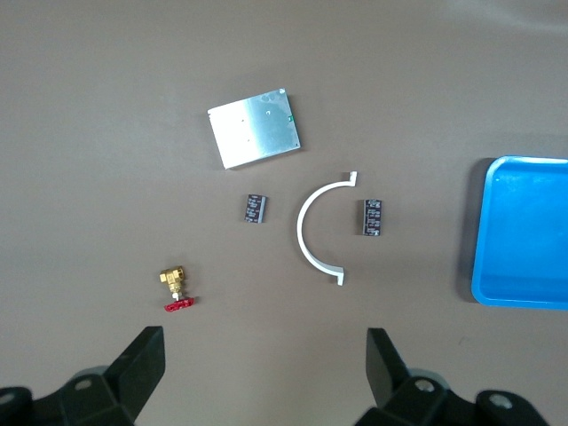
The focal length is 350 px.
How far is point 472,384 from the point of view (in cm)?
65.6

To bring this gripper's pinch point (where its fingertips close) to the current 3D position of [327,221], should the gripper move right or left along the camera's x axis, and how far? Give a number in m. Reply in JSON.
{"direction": "right", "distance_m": 0.084}

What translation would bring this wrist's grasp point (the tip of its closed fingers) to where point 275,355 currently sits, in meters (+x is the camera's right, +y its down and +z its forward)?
(-0.011, 0.200, 0.484)

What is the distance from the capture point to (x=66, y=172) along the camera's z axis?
0.605 meters

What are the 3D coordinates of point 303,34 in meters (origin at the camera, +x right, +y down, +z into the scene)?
(0.029, -0.309, 0.578)

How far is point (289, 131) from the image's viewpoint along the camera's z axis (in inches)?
22.10

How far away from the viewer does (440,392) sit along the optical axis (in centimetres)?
10.1

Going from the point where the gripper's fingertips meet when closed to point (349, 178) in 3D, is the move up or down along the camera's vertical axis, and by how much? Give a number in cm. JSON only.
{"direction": "up", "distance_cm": 12.9}

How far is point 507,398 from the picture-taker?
0.095 meters

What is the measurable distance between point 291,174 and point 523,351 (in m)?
0.553

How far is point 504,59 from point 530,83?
63mm

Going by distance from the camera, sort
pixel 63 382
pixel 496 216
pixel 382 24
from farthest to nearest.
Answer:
pixel 63 382
pixel 496 216
pixel 382 24

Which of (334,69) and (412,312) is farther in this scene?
(412,312)

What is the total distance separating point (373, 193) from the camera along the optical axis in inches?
24.06

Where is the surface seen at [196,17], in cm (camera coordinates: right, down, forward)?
(-15.2, -33.6, 57.4)

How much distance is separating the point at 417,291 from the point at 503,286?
157 mm

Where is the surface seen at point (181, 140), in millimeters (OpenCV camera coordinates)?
(-184, -133, 600)

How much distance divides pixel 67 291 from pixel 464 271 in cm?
73.5

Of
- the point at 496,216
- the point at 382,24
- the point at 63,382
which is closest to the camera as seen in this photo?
the point at 382,24

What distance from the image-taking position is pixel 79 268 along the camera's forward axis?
0.627m

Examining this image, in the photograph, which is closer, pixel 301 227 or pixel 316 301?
pixel 301 227

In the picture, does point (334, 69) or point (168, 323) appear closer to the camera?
point (334, 69)

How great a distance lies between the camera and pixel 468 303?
636 mm

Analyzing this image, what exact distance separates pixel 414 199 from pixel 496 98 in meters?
0.221

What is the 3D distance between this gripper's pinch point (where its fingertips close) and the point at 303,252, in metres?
0.438

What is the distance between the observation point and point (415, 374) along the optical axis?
0.370ft

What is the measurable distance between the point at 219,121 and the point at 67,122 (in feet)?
0.904
